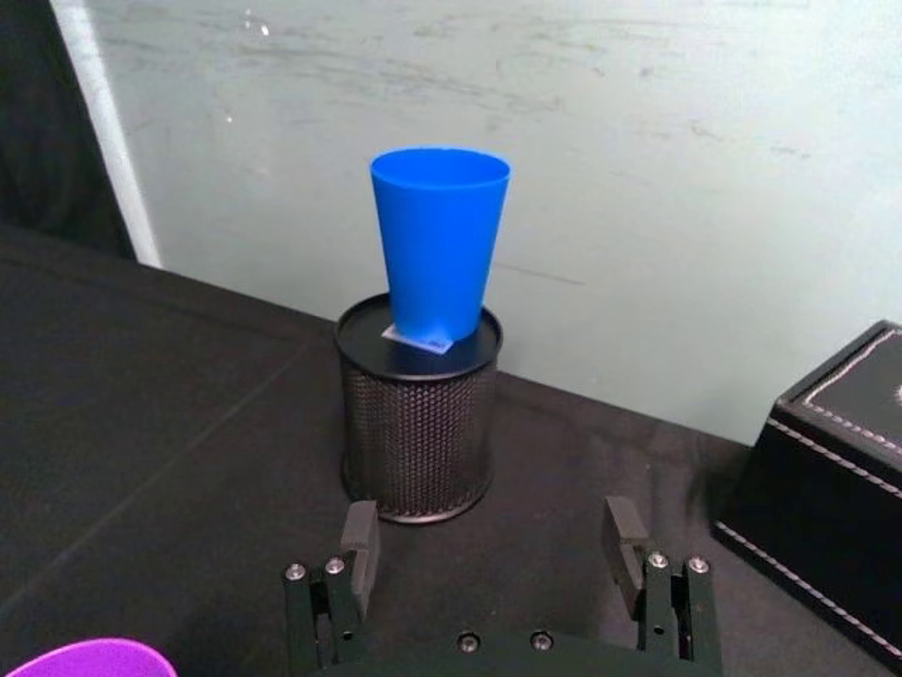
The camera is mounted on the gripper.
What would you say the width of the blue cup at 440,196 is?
Best guess: 4.9 cm.
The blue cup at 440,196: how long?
It's about 9.5 cm long.
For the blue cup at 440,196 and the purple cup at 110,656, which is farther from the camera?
Farther: the blue cup
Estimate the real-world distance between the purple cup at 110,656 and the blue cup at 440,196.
Somewhere around 19.0 cm.
